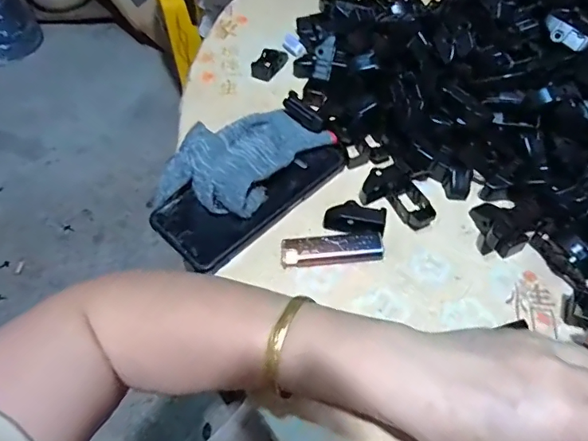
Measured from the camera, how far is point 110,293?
0.293 metres

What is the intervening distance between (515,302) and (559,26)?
23.9cm

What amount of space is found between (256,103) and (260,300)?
276mm

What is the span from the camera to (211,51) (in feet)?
1.791

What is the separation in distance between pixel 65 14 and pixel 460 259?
7.678 ft

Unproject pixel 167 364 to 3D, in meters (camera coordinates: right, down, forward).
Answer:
(-0.070, 0.080, 0.270)

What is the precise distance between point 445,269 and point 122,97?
1.665m

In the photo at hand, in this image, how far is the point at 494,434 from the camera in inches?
8.30

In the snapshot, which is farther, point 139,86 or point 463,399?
point 139,86

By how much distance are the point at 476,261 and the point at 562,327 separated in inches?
2.95

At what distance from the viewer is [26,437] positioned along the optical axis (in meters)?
0.232

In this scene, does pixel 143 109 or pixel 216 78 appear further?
pixel 143 109

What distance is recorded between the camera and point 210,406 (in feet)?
3.498

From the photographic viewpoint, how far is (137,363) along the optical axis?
0.269 m

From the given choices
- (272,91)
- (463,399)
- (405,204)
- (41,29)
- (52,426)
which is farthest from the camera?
(41,29)

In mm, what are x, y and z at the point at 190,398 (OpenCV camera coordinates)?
(-228, 397, 1086)

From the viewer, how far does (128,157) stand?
5.331 feet

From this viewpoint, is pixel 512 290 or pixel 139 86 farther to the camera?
pixel 139 86

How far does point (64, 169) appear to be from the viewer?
1578 millimetres

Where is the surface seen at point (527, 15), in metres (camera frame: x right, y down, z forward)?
(0.210, -0.184, 0.384)

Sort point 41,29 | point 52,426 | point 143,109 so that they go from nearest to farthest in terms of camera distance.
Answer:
1. point 52,426
2. point 143,109
3. point 41,29

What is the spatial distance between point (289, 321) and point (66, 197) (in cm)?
143.0

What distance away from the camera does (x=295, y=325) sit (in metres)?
0.258
